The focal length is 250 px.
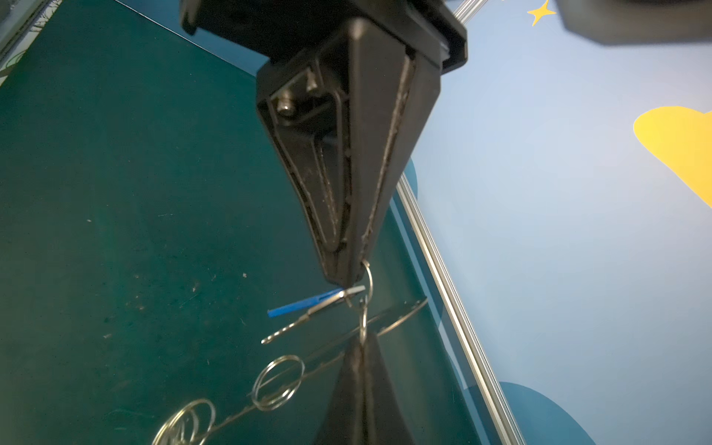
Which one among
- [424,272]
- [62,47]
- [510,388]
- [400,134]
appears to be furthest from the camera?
[424,272]

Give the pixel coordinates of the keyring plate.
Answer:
[404,313]

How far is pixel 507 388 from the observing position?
19.66 inches

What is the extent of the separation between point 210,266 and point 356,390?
0.32 m

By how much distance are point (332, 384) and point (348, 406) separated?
34.2 cm

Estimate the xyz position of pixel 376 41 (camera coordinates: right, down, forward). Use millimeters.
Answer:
(6, -45, 73)

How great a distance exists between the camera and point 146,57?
438 millimetres

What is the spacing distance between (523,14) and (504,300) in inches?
25.63

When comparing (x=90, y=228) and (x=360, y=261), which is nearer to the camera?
(x=360, y=261)

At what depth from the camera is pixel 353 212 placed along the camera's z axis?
3.46 inches

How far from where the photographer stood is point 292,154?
10.5cm

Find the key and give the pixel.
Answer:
(300, 305)

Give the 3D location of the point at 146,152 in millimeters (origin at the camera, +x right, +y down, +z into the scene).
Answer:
(-294, -69, 347)

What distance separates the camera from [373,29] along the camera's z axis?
2.79 inches

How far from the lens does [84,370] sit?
214 mm

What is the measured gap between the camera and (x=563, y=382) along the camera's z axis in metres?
0.44

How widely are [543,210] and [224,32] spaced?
0.61m

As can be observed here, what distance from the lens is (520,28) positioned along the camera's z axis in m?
0.62

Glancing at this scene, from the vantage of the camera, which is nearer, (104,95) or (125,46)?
(104,95)
